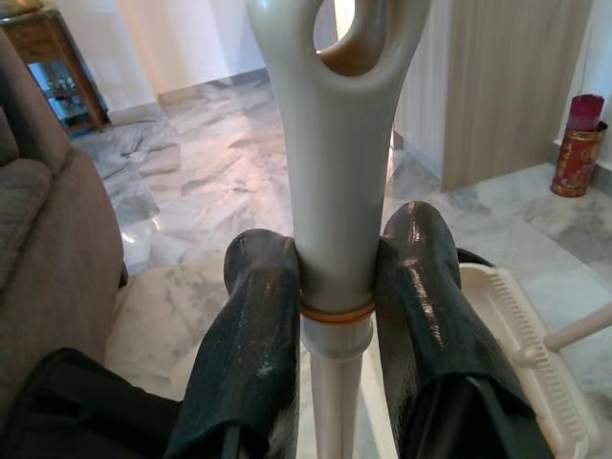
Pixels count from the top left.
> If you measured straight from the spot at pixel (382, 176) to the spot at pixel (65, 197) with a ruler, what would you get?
About 103.7 centimeters.
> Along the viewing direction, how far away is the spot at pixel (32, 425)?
Around 59.5 centimeters.
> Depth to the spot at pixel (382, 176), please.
That's 8.5 centimeters.
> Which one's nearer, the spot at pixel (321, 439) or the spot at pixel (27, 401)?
The spot at pixel (321, 439) is the nearer one.
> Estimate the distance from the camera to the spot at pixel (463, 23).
Looks like 106.8 centimeters.
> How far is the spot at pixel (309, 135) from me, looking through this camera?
Its depth is about 7.1 centimeters.
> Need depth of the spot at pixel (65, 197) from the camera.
I'd estimate 92.8 centimeters.
